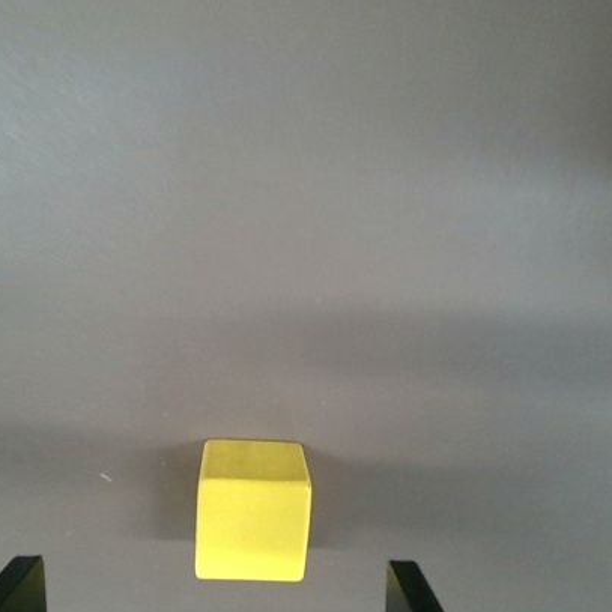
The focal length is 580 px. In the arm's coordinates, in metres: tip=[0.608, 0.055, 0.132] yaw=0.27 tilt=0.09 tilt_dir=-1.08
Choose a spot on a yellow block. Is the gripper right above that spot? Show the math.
Yellow block: at (253, 481)
Where the gripper would land: (229, 427)
Offset right in the image: about 0.010 m
Offset up in the image: about -0.011 m
Image right, in the arm's axes = (cos(yaw), sin(yaw)) = (cos(0.27), sin(0.27)) = (0.964, 0.267)
Image up, in the arm's axes = (-sin(yaw), cos(yaw)) = (-0.267, 0.964)
Move = offset right * image right + offset up * image up = 0.010 * (0.964, 0.267) + (-0.011) * (-0.267, 0.964) = (0.013, -0.008) m
Target = tip + move = (0.608, 0.055) + (0.013, -0.008) = (0.621, 0.047) m
Length of the move = sqrt(0.013^2 + (-0.008)^2) = 0.015 m
Lined up (within 0.02 m)? 0.015 < 0.02, so yes
